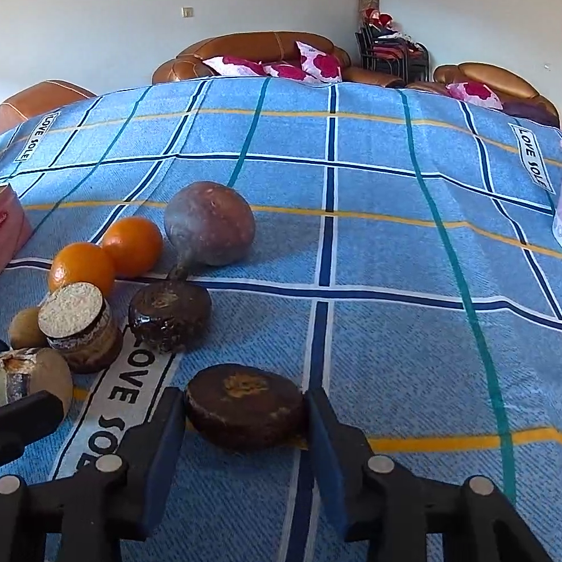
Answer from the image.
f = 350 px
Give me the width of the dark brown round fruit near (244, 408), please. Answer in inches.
1.5
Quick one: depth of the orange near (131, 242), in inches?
7.1
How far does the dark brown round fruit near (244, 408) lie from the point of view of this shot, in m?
0.106
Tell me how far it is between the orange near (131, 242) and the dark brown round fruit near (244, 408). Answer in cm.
11.7
